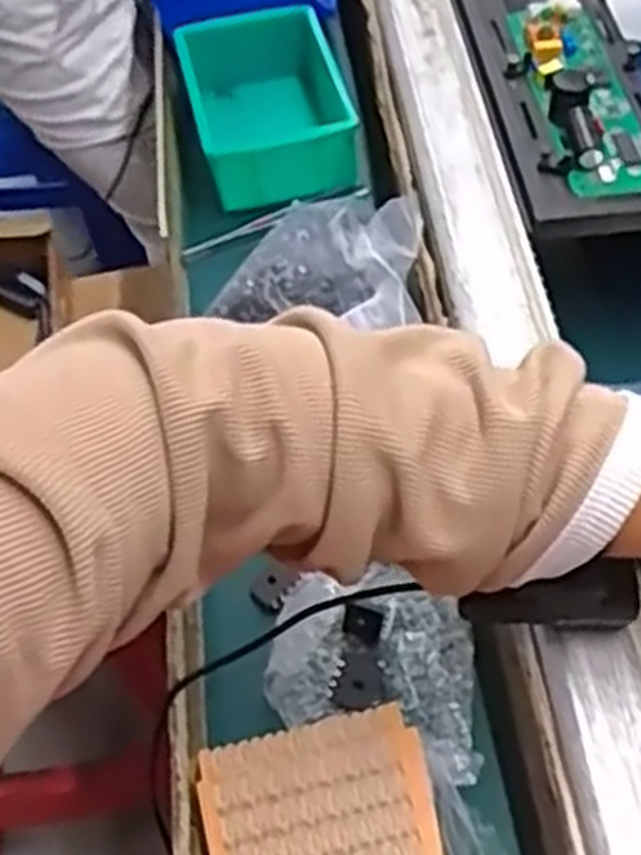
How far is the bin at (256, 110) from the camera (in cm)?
69.3
